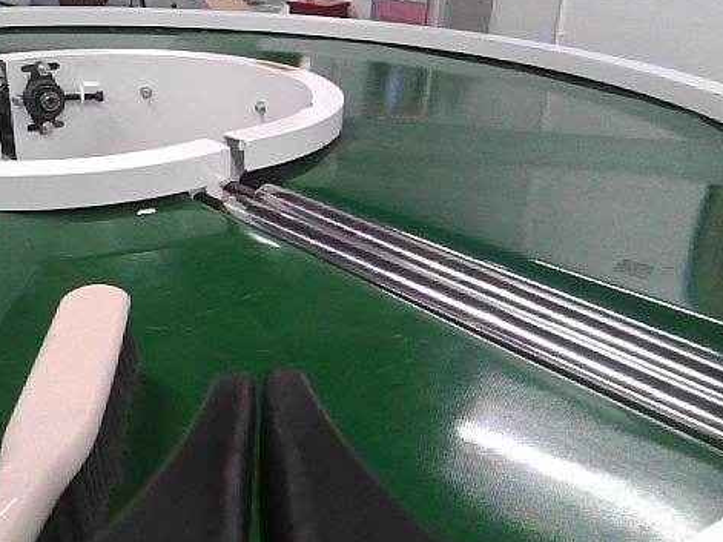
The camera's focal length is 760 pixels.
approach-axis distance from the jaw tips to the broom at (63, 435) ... 14.0 centimeters.
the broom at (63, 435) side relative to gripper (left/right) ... Left.
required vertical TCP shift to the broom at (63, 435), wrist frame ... Down 10.2 centimeters.
